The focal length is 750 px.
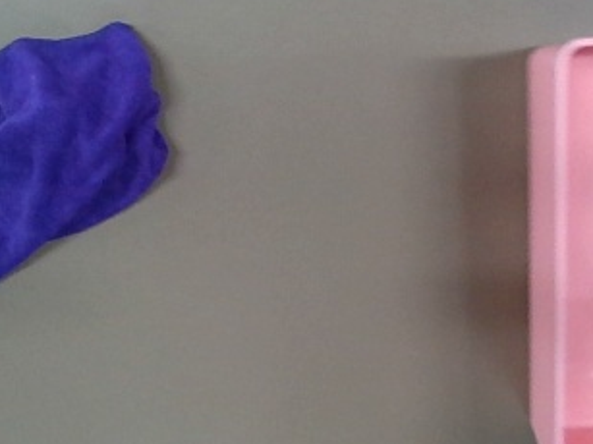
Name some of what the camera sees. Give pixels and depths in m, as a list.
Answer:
- empty pink bin (551, 269): 0.474 m

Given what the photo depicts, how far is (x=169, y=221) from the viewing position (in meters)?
0.56

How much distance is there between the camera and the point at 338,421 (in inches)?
23.37

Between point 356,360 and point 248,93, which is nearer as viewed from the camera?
point 248,93

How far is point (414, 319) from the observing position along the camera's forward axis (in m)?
0.57

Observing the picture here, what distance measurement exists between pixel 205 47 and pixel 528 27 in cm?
22.4

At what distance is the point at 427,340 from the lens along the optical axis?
0.57m

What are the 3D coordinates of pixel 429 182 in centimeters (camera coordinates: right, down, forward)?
(9.7, -2.9, 53.9)

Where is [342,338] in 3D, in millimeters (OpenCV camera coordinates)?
(36, 89, 574)

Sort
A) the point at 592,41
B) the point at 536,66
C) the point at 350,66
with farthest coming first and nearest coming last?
the point at 350,66 → the point at 536,66 → the point at 592,41

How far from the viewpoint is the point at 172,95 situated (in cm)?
53.0

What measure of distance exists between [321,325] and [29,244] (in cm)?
21.9

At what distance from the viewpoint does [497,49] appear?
20.13 inches

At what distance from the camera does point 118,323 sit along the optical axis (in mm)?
578

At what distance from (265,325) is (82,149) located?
186 millimetres

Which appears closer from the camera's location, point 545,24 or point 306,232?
point 545,24

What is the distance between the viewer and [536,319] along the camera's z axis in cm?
53.8

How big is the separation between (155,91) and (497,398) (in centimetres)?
34.9
